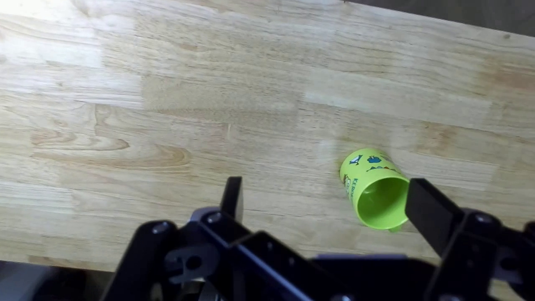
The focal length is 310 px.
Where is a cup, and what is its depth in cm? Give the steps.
Pixel: (376, 204)
Opposite edges: (359, 149), (398, 229)
Apparent size = sqrt((398 - 359)^2 + (229 - 149)^2) = 89 px
Physical size: about 12.7 cm
Distance from the camera = focal length * physical size / apparent size = 310 * 12.7 / 89 = 44.2 cm
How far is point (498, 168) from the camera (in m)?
0.50
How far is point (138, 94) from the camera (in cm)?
44.0
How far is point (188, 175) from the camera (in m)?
0.49
